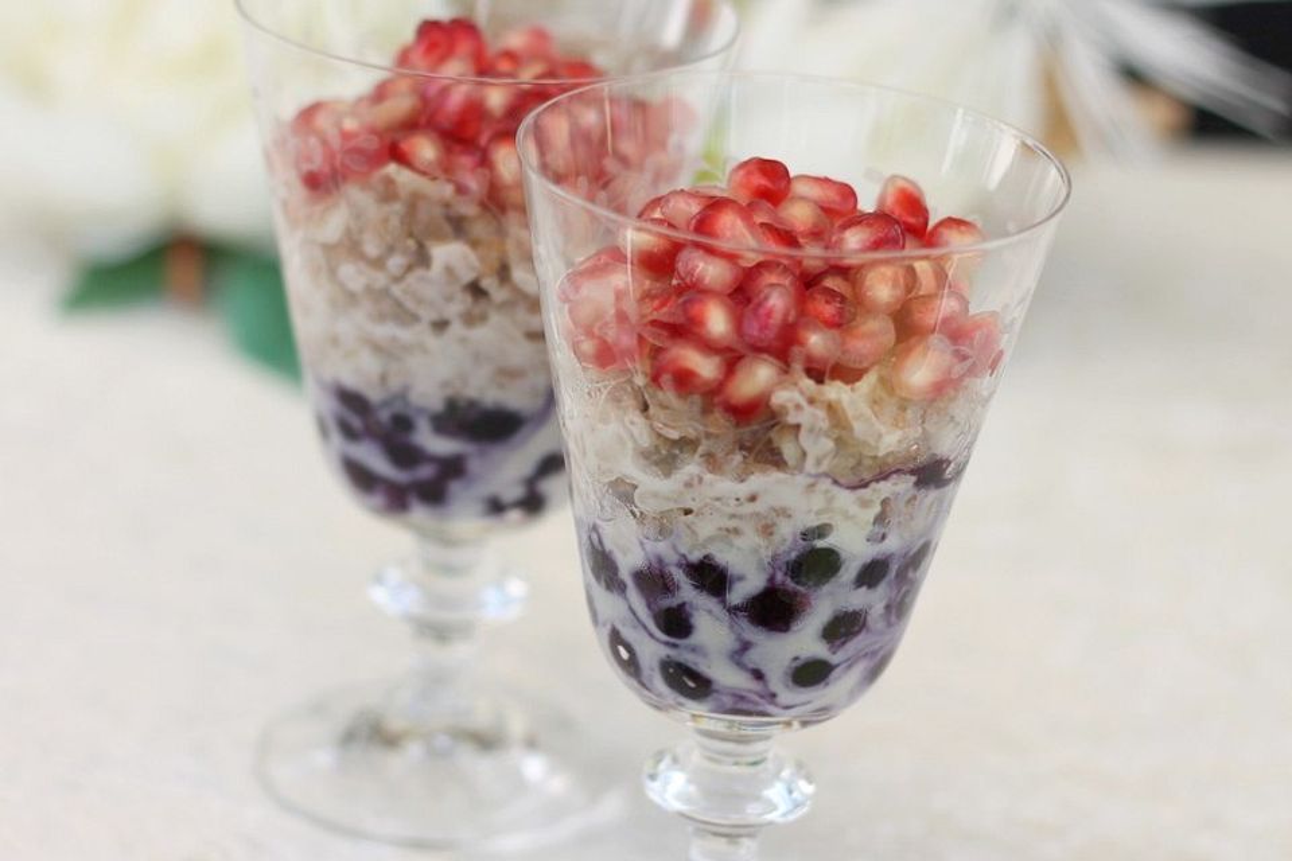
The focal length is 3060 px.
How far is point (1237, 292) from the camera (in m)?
0.805
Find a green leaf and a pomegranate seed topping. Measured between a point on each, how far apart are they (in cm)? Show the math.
Green leaf: pixel (255, 308), depth: about 70.2 cm
Pomegranate seed topping: pixel (927, 367), depth: about 43.6 cm
Difference in the image plane: about 13.1 cm
Depth difference = 70.2 - 43.6 = 26.6 cm
Distance = sqrt(difference in the image plane^2 + depth difference^2) = sqrt(13.1^2 + 26.6^2) = 29.7 cm
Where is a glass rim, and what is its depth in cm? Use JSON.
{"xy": [782, 250], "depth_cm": 42.2}
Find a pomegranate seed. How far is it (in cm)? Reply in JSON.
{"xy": [688, 369], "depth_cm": 43.1}
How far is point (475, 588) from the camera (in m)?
0.567
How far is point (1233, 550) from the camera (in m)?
0.666
